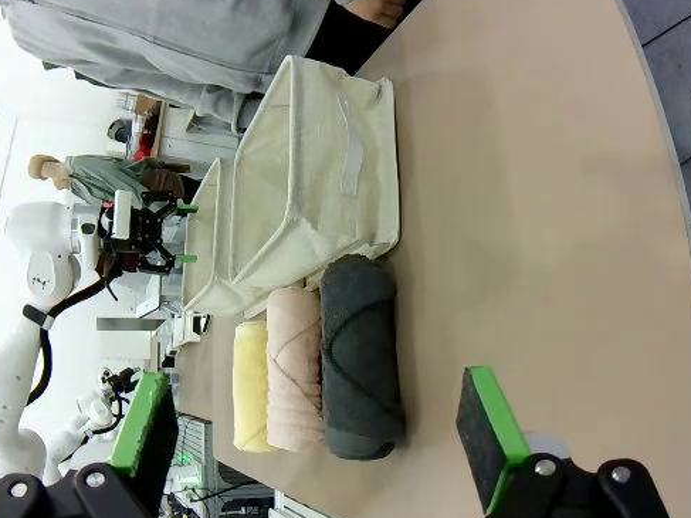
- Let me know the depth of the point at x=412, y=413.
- 50.1cm
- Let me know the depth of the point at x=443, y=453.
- 44.8cm
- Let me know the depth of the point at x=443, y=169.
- 50.1cm
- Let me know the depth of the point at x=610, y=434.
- 29.6cm
